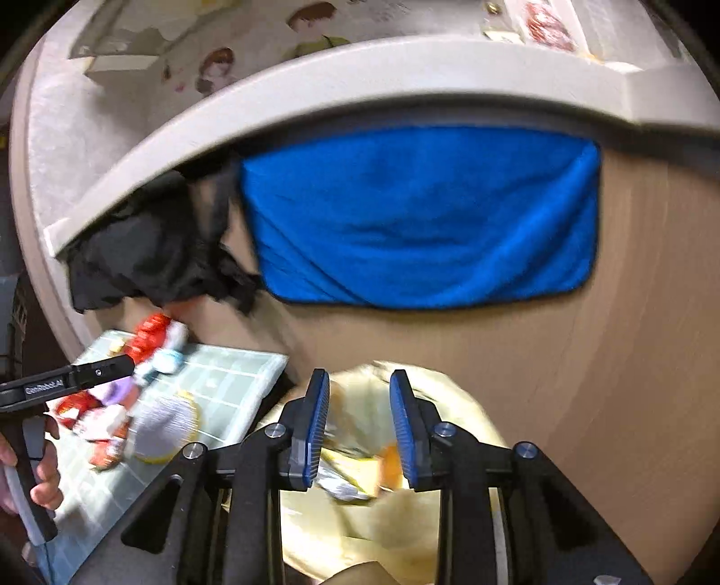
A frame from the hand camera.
The surface at (514, 222) — depth, in cm?
20.5 cm
I want to know how far the surface at (312, 173) is from the camera. Use cm.
23.0 cm
Which is closer to where the photo was taken from, the surface at (125, 255) or the surface at (564, 245)?
the surface at (564, 245)
Who's farther from the camera here, the surface at (200, 132) or the surface at (195, 103)?
the surface at (195, 103)
Tell me the distance from the viewpoint to the surface at (304, 303). Use cm.
31.6 cm
What's the straight distance from the surface at (125, 255) over to the surface at (514, 222), in cm?
52.6 cm
